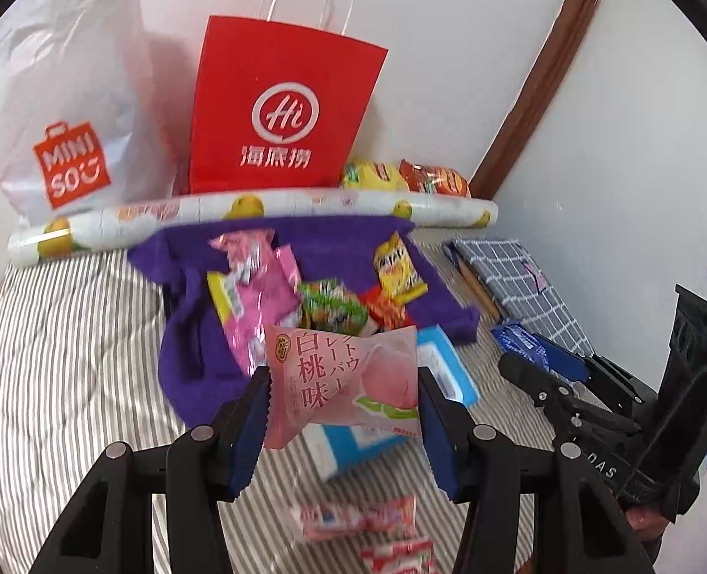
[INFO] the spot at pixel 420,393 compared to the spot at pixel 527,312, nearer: the spot at pixel 420,393
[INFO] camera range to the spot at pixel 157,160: 29.8 centimetres
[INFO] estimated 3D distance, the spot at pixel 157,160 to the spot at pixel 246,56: 16.5 centimetres
